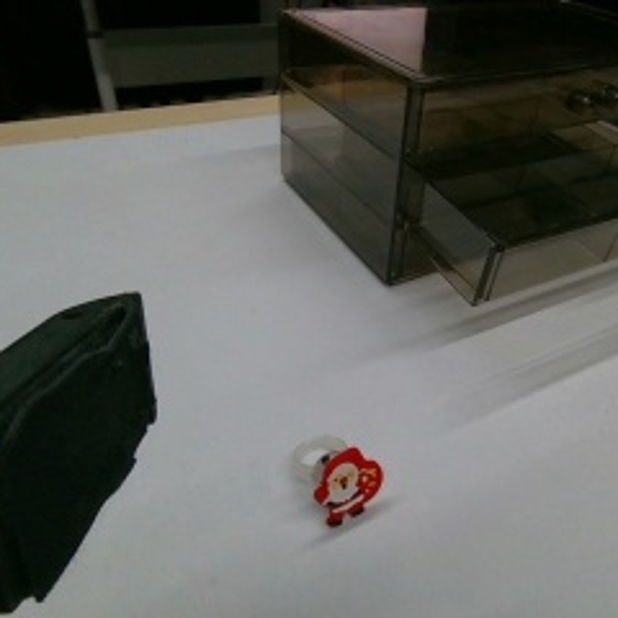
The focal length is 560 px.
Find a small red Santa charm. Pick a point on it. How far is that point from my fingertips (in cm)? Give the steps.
Where the fingertips would meet: at (436, 319), depth ≈ 11.2 cm
Small red Santa charm: at (351, 482), depth ≈ 18.3 cm
Forward = object depth - fingertip depth = 18.3 - 11.2 = 7.1 cm
Right of the fingertips ≈ -2.1 cm
Down from the fingertips ≈ 5.5 cm
Total distance = sqrt(forward^2 + right^2 + down^2) = sqrt(7.1^2 + (-2.1)^2 + 5.5^2) = 9.2 cm
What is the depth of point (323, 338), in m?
0.257
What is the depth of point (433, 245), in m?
0.248
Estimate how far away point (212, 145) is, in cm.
40.2
